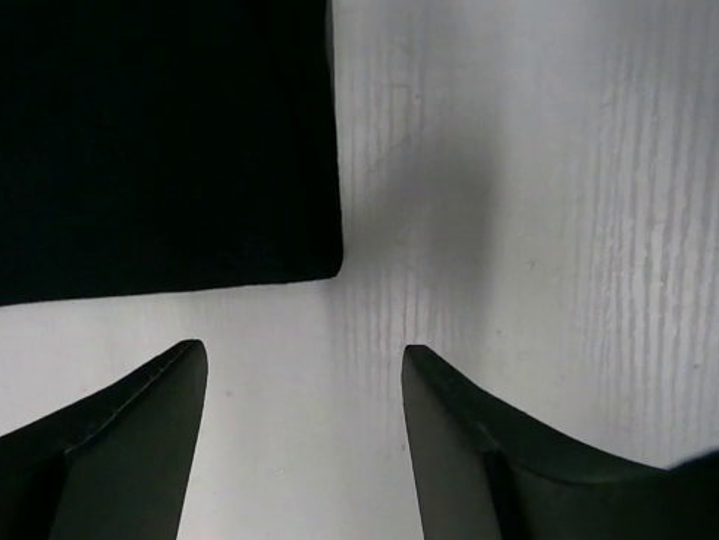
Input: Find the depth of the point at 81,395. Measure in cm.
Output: ~25.0 centimeters
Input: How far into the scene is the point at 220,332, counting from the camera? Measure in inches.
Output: ~8.8 inches
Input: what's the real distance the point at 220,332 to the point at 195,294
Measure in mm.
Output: ~18 millimeters
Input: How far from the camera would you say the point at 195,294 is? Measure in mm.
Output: ~220 millimeters
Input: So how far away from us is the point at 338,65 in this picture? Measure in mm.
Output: ~185 millimeters
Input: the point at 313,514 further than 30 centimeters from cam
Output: no
